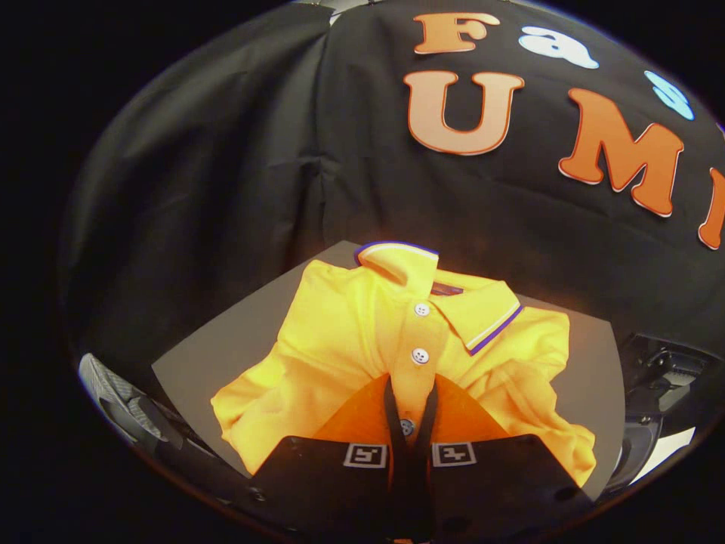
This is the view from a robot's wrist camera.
Which is nearer to the camera, would you say: the point at 610,266 or the grey table located at 225,355?
Looking at the point at 610,266 and the grey table located at 225,355, the camera sits closer to the grey table located at 225,355.
Which is nearer to the camera, would you say: the point at 340,161 or the point at 593,389?
Looking at the point at 340,161 and the point at 593,389, the camera sits closer to the point at 593,389.
Which is nearer to the camera, would you say: the point at 402,145 or the point at 547,244?
Looking at the point at 402,145 and the point at 547,244, the camera sits closer to the point at 547,244.
Let me know the depth of the point at 576,216.
Seen from the camera, the point at 576,216 lies at a depth of 47.7 cm.
Say how far the grey table located at 225,355 is from the point at 340,161.
The grey table located at 225,355 and the point at 340,161 are 84.3 cm apart.
Does the point at 598,300 lie beyond 96 cm of the camera? (Y/N)
N
Between the point at 402,145 and the point at 610,266, how far is it?
The Euclidean distance from the point at 610,266 to the point at 402,145 measures 78.7 cm.
